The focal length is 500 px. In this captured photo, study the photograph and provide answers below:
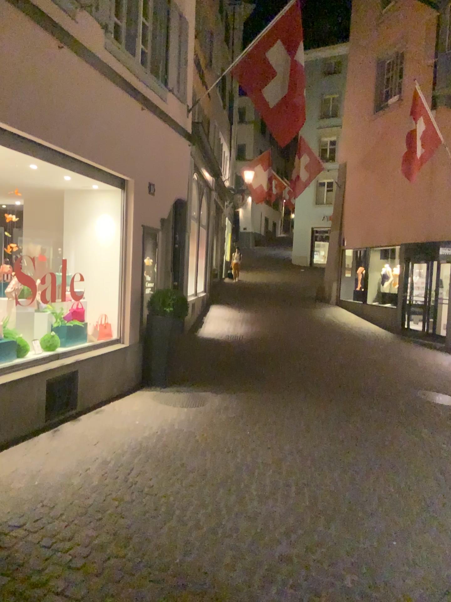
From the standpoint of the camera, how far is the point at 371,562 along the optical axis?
3.22m

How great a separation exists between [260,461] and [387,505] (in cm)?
113

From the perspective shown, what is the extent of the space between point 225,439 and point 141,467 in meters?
1.13

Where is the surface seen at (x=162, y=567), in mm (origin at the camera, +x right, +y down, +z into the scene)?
(-348, 1514, 2783)

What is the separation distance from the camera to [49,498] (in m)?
3.38

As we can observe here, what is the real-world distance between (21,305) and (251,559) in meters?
3.07

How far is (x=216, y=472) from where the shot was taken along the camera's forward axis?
422cm

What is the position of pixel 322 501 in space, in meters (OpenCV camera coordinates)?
(0.77, 1.64, 3.97)

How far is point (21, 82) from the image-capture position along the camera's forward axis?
4176 millimetres

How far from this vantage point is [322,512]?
377 centimetres

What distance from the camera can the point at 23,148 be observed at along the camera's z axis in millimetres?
4293

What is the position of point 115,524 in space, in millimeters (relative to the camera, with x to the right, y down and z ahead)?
(-692, 1451, 3160)

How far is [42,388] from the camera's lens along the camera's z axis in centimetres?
468

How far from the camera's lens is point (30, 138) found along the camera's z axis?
430cm

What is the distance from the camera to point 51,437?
14.6ft
